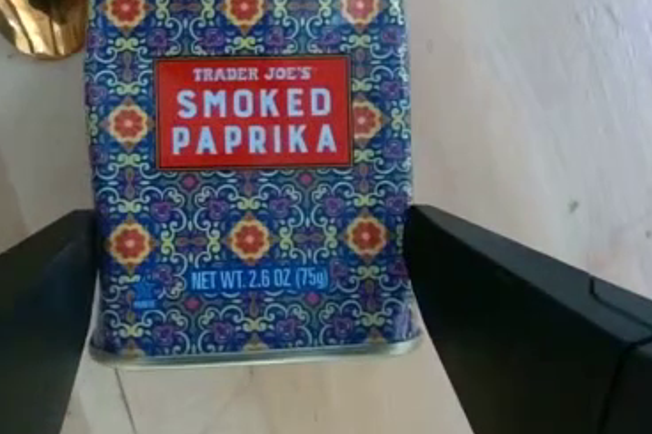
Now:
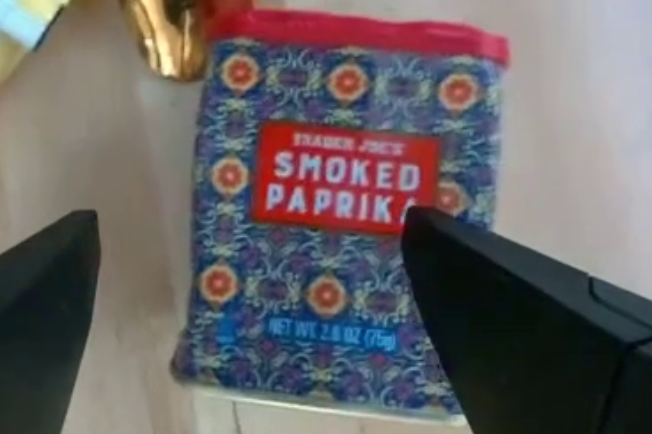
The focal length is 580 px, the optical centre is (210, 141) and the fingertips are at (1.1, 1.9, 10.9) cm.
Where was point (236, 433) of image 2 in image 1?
[122, 400]
